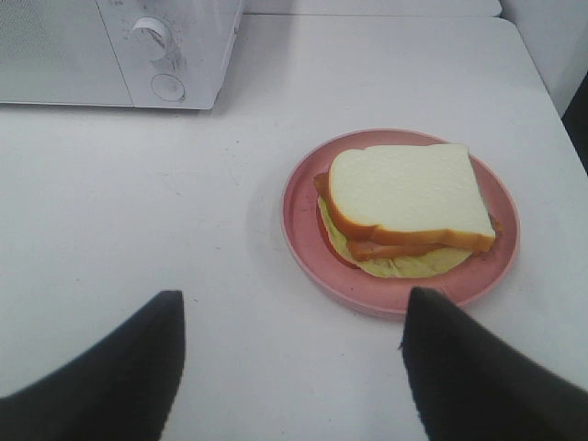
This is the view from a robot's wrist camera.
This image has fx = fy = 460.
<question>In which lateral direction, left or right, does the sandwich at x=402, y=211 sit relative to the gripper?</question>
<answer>right</answer>
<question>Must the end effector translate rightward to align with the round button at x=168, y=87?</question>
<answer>No</answer>
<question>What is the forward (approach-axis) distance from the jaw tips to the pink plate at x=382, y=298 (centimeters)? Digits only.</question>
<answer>23</answer>
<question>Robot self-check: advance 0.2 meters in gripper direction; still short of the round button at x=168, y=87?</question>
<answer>Yes</answer>
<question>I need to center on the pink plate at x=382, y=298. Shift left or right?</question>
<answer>right</answer>
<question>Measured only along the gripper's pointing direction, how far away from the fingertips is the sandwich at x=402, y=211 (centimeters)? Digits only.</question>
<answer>25</answer>
